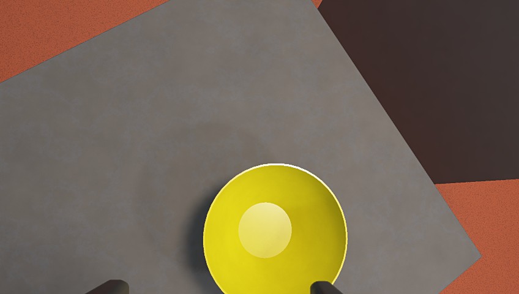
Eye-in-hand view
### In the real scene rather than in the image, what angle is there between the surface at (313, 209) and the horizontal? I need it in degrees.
60

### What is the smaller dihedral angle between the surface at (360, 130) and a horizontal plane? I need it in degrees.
0

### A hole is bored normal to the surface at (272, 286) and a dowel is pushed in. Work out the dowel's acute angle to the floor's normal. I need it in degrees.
60

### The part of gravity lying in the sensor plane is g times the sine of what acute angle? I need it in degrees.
12

